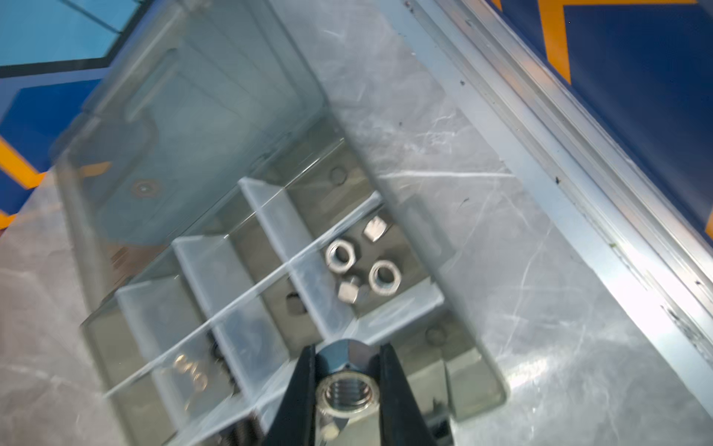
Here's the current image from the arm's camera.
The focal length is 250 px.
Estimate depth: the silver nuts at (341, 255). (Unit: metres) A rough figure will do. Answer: about 0.21 m
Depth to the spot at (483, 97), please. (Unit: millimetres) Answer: about 198 mm
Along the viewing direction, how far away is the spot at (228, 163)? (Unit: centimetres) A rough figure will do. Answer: about 24 cm
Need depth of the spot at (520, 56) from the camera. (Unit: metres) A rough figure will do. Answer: about 0.22 m
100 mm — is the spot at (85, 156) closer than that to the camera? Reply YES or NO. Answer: NO
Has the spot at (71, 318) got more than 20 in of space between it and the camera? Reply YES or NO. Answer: NO
